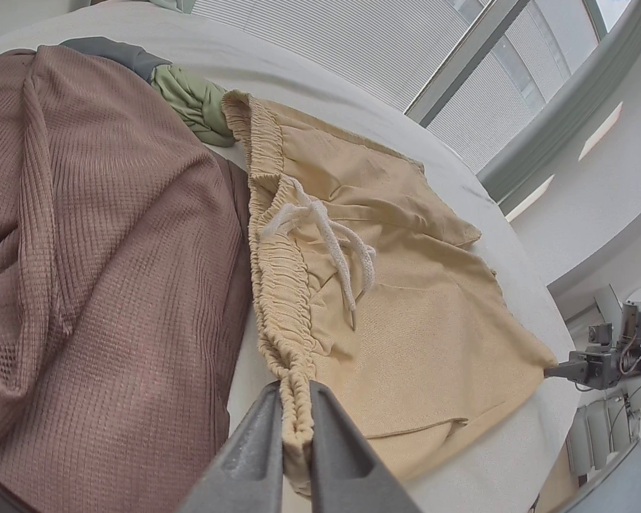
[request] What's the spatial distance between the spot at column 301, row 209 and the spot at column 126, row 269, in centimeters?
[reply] Approx. 10.4 centimeters
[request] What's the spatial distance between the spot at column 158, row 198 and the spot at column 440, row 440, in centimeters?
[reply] Approx. 26.4 centimeters
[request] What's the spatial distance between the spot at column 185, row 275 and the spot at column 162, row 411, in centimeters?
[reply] Approx. 7.3 centimeters
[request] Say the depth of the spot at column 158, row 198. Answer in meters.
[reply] Approx. 0.123 meters
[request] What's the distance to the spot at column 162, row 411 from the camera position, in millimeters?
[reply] Approx. 82 millimeters
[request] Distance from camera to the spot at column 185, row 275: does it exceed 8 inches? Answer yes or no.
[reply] No
